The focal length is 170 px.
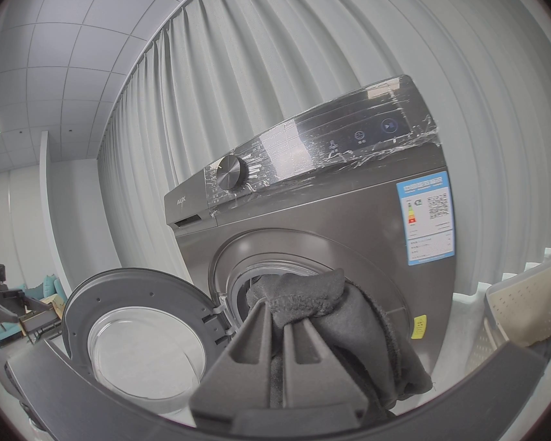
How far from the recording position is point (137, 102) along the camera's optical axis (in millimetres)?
1289

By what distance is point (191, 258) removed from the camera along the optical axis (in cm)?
42.1

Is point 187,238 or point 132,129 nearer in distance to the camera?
point 187,238

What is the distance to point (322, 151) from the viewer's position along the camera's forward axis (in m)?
0.198

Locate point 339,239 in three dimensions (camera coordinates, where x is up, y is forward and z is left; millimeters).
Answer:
(-27, 225, -89)

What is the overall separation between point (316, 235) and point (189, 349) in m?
0.422

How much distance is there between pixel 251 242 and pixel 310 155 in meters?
0.186

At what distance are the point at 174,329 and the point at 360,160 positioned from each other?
499 millimetres

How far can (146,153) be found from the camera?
128.0 cm

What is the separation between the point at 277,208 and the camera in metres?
0.254

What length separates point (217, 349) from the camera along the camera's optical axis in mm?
370

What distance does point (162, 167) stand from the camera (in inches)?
46.05

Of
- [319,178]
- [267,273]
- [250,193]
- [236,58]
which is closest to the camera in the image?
[319,178]

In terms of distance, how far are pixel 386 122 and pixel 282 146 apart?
14.0 cm

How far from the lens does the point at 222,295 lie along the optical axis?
41.4 centimetres

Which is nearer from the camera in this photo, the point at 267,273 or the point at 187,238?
the point at 267,273

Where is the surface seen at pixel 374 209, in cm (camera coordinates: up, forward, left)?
(1.3, 19.2, -12.4)

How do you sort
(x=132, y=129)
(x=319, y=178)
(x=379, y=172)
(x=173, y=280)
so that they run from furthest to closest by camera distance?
(x=132, y=129) > (x=173, y=280) > (x=319, y=178) > (x=379, y=172)

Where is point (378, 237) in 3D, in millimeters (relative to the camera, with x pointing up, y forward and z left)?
(-24, 198, -133)

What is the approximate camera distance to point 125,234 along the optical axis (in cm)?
211.8

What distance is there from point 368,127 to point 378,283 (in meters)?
0.213

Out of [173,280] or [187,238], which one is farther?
[187,238]

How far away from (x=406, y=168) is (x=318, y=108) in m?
0.136
